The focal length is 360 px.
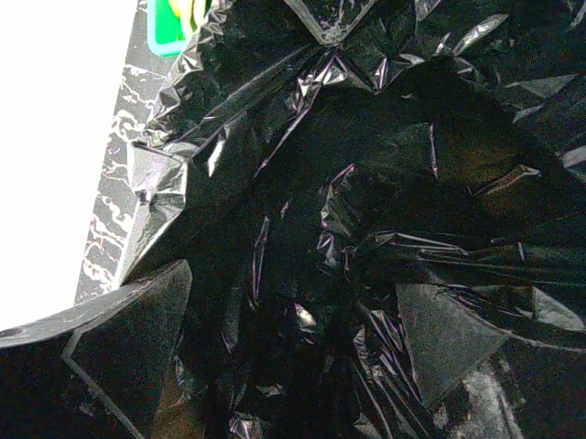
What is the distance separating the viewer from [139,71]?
50.2 cm

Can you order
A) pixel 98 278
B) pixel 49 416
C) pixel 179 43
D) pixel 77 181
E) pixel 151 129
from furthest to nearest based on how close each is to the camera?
pixel 98 278
pixel 77 181
pixel 179 43
pixel 151 129
pixel 49 416

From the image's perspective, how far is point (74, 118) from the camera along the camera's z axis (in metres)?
0.48

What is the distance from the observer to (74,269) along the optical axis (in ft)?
1.90

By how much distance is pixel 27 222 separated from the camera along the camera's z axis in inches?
19.03

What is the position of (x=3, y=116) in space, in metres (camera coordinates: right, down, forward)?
(-0.340, -0.124, 0.412)

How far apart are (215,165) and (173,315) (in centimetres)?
5.6

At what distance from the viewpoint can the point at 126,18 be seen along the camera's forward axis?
0.49 m

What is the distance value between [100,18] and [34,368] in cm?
53.8

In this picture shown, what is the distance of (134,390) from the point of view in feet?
0.33

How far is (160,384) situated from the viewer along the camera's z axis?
119mm

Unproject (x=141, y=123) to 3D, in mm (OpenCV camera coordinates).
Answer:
(-218, -143, 507)

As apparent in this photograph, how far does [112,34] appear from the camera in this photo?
484mm

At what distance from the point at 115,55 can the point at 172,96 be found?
18.38 inches

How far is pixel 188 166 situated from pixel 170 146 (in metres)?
0.01

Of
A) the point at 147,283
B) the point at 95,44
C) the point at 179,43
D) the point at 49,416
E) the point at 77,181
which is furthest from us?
the point at 77,181

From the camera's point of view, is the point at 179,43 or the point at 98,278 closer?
the point at 179,43

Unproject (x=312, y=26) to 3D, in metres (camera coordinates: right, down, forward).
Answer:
(0.007, -0.078, 0.141)

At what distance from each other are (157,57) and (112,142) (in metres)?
0.14

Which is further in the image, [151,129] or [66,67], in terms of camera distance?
[66,67]

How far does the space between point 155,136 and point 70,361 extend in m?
0.09

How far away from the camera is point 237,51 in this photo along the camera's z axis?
13.3 centimetres

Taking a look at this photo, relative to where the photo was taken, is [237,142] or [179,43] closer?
[237,142]
